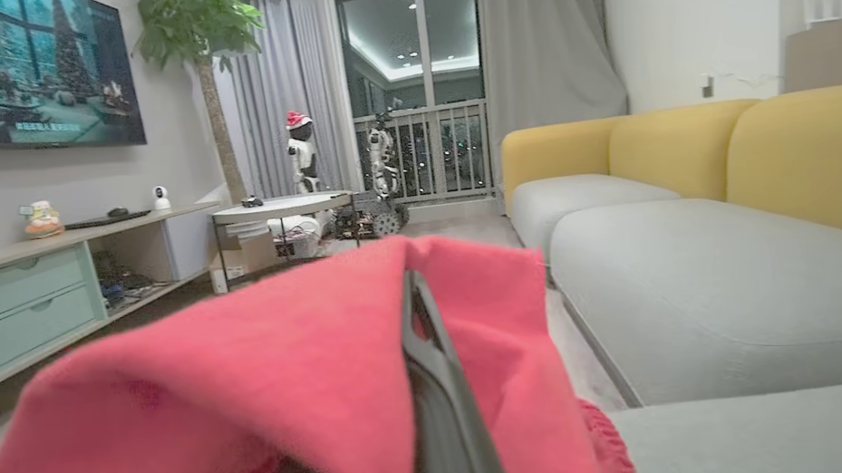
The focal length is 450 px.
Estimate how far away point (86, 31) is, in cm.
219.9
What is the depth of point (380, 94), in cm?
403.2
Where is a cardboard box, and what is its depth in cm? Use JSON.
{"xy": [250, 255], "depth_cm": 239.0}
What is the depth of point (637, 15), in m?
2.841
